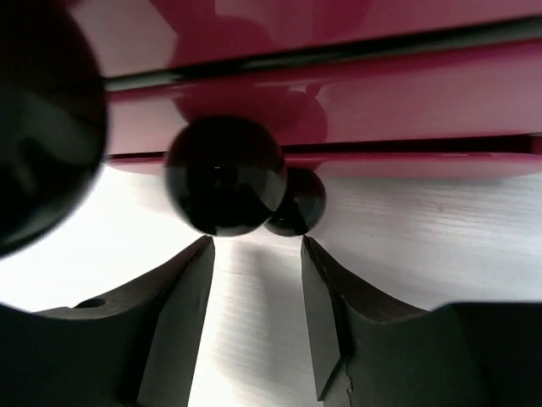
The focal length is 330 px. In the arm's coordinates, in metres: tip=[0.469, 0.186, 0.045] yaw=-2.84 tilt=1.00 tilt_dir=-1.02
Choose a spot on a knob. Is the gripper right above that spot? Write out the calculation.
Knob: at (224, 161)
Going straight down, the gripper lands at: (278, 243)
Gap right in the image: about 0.025 m, ignoring height (the point only appears left of the landing spot because of the viewpoint)
Gap up in the image: about 0.022 m
Image right, in the arm's axes = (cos(yaw), sin(yaw)) = (cos(-2.84), sin(-2.84)) = (-0.955, -0.297)
Image up, in the arm's axes = (-sin(yaw), cos(yaw)) = (0.297, -0.955)
Move = gap right * image right + gap up * image up = 0.025 * (-0.955, -0.297) + 0.022 * (0.297, -0.955) = (-0.017, -0.028) m
Target = tip + move = (0.469, 0.186) + (-0.017, -0.028) = (0.452, 0.158) m
Length of the move = sqrt((-0.017)^2 + (-0.028)^2) = 0.033 m
Lined up (within 0.02 m)? 0.033 >= 0.02, so no
